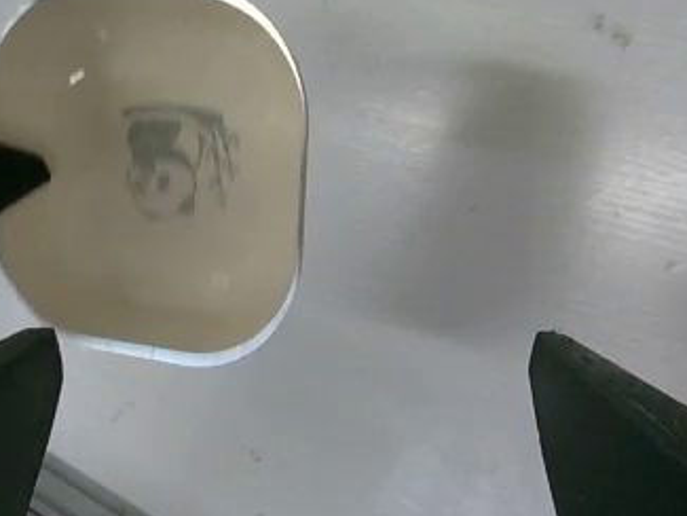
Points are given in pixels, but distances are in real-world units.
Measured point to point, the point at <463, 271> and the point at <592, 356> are three hundred thirty-five millimetres apart.
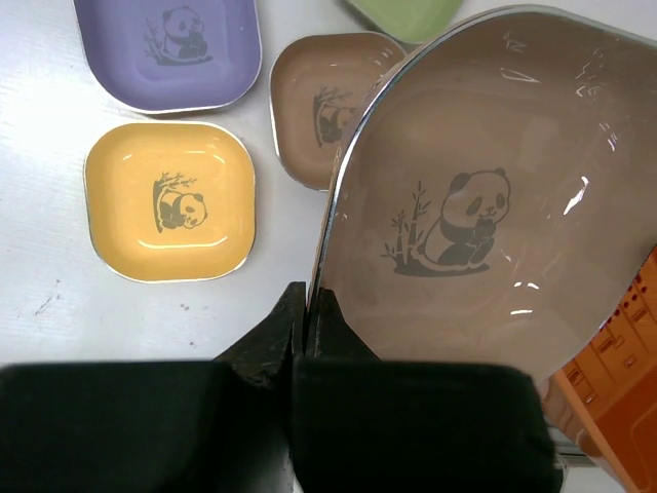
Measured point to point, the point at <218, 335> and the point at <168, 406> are four hundred fourteen millimetres apart.
